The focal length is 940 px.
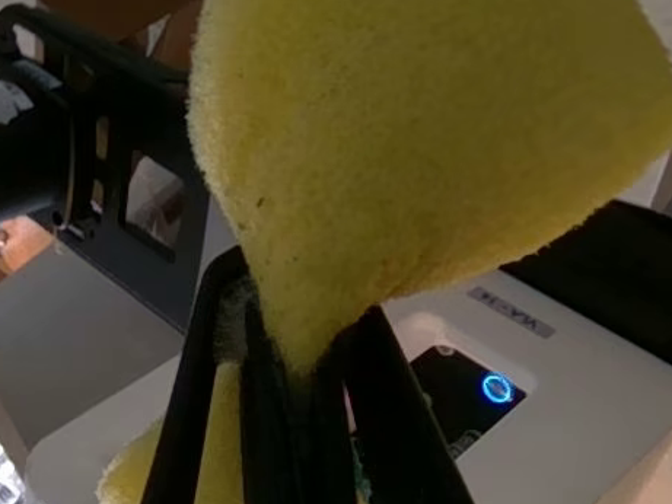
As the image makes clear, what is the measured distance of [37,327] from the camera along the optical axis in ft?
5.236

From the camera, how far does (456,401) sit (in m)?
0.487

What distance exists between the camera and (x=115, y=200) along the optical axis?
60.3cm

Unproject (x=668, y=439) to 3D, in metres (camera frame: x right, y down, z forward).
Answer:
(0.131, 0.076, 0.396)

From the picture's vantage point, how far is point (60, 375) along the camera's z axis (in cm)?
162.6

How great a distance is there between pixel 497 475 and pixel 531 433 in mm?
28

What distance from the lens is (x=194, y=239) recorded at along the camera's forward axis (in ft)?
1.856

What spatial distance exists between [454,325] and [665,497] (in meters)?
0.119

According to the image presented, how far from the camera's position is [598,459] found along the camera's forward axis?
36.9 centimetres

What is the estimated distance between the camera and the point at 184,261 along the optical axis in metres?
0.575

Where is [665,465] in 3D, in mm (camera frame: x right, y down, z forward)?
(139, 92, 421)

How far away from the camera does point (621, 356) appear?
1.383ft

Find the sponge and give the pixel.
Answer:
(408, 66)
